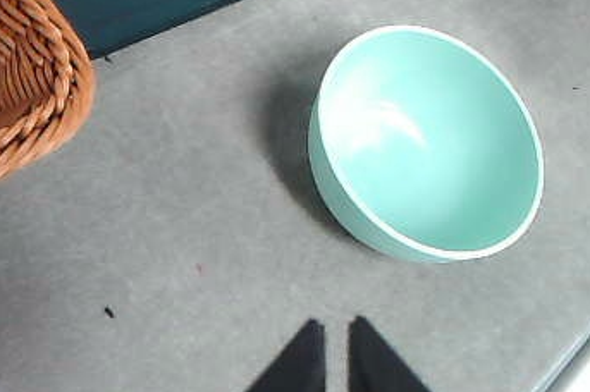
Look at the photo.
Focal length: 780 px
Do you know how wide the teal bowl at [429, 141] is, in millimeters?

117 millimeters

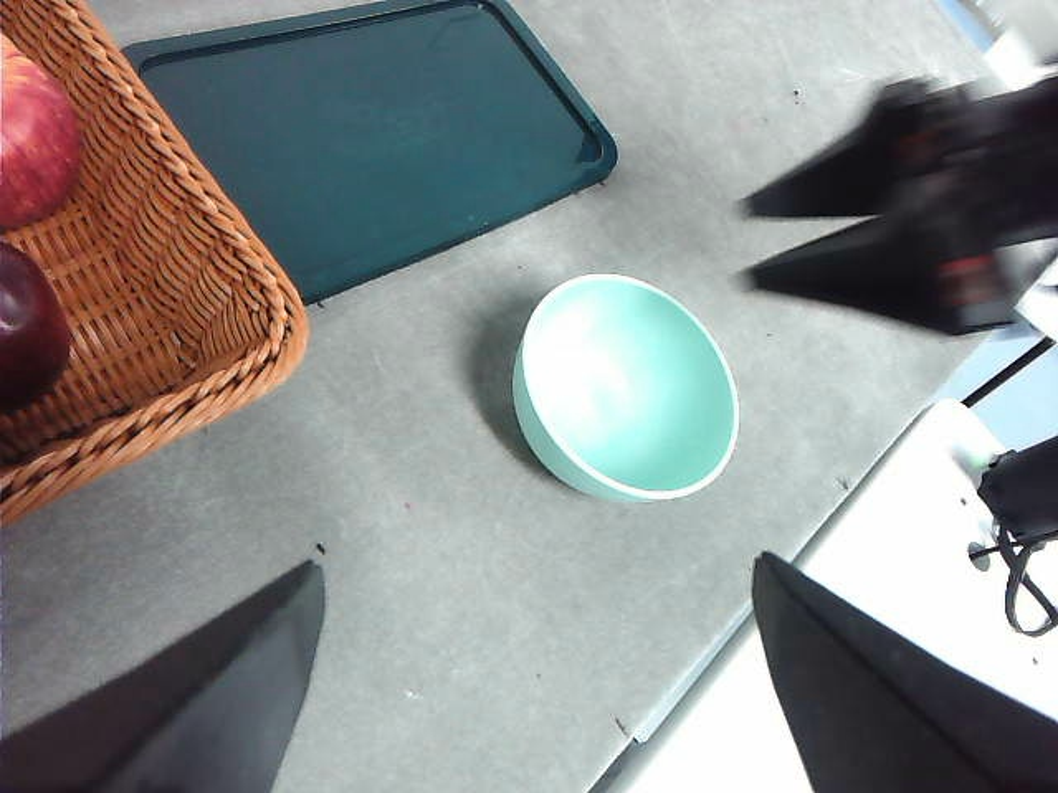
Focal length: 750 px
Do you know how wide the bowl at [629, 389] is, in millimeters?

117 millimeters

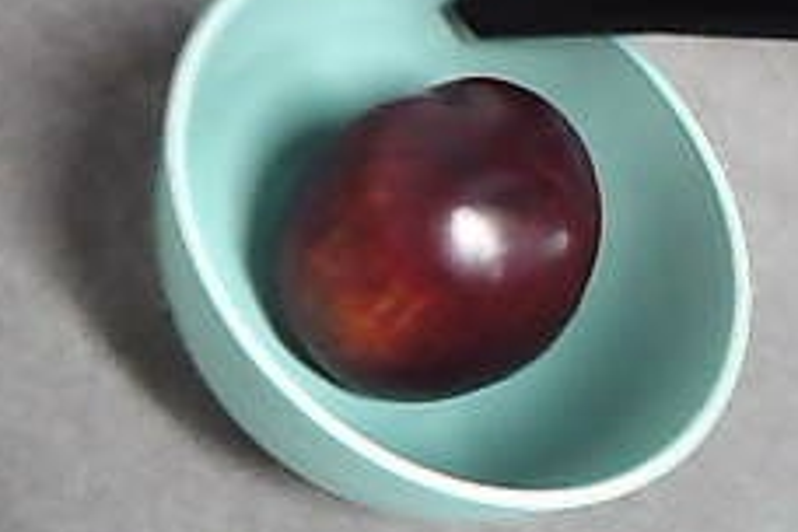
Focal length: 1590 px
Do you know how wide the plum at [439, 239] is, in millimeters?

57 millimeters

